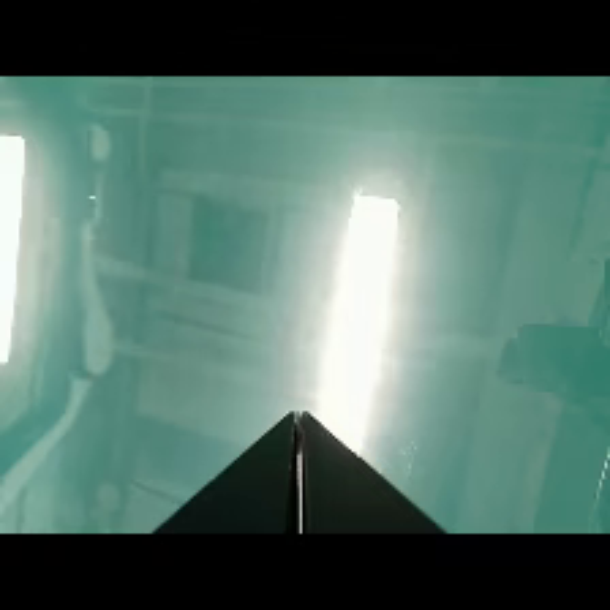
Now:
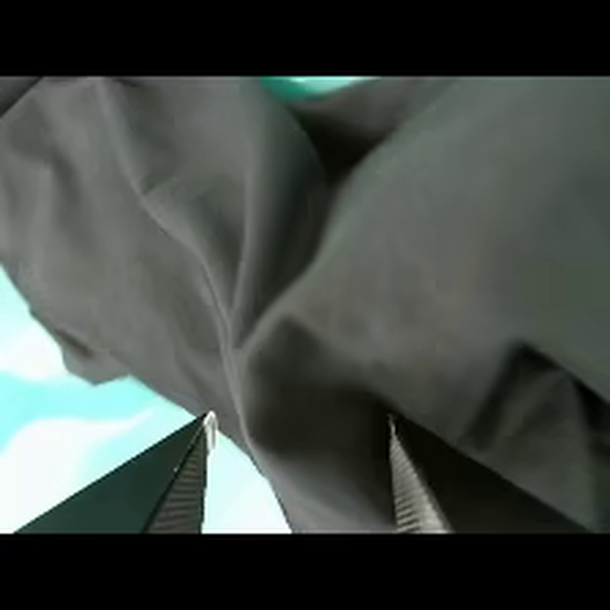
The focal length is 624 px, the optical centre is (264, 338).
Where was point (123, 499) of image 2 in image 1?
on the gripper
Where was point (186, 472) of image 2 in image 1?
on the gripper
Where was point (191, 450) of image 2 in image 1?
on the gripper
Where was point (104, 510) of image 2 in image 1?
on the gripper
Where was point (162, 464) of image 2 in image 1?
on the gripper
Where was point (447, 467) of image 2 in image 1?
on the gripper
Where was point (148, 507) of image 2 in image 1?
on the gripper
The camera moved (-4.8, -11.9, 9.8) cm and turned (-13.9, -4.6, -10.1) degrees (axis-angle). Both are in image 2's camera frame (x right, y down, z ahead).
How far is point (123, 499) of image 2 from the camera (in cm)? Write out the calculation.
Match in image 1: it moves with the camera, so can't triangulate
Depth ≈ 11.6 cm
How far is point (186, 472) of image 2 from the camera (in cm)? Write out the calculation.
Match in image 1: it moves with the camera, so can't triangulate
Depth ≈ 13.8 cm
